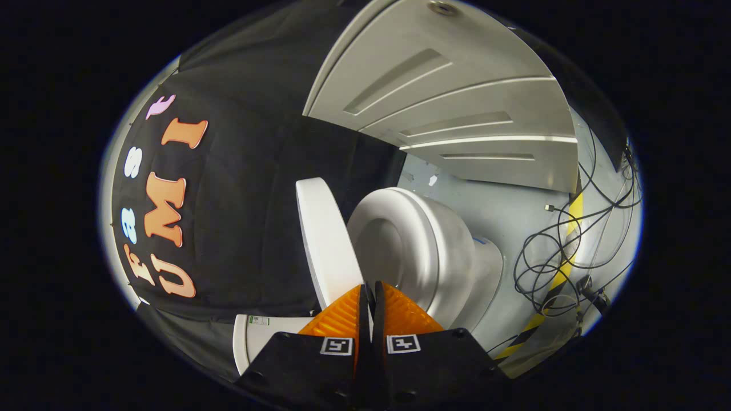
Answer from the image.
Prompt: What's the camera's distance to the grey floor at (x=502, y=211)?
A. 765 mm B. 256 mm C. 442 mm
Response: C

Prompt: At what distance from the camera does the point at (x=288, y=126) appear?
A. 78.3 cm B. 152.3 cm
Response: A

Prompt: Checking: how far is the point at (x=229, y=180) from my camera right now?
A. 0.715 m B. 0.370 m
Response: A

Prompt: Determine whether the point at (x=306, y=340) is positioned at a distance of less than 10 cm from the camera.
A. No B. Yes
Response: B

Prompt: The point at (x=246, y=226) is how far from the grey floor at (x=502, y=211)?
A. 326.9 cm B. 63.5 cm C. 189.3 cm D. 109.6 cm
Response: D

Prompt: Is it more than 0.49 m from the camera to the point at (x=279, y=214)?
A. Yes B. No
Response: A

